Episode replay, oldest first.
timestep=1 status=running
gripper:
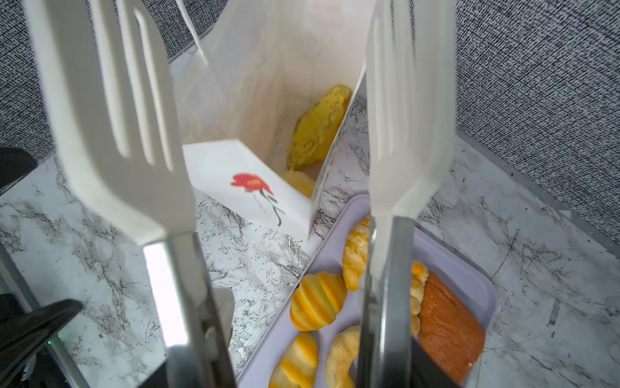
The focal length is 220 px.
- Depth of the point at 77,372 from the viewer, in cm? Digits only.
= 32.2
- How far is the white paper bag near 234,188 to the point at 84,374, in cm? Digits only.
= 39.4
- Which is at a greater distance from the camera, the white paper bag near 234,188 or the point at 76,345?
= point at 76,345
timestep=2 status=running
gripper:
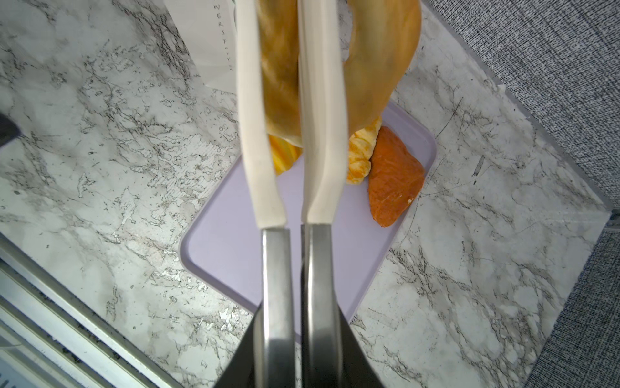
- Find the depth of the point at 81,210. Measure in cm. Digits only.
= 29.3
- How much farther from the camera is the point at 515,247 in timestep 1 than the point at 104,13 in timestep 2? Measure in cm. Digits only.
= 5.3
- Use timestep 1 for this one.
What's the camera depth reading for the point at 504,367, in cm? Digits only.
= 32.2
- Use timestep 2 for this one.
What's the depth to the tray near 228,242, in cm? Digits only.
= 31.7
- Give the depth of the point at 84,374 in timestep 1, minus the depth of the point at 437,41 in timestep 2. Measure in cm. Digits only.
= -8.5
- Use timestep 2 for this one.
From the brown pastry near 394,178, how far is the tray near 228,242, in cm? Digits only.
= 25.9
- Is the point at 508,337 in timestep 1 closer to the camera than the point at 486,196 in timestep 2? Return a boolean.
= True
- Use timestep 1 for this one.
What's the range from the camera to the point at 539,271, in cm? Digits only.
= 35.9
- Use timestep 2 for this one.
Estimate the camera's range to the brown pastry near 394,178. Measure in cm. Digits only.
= 32.0
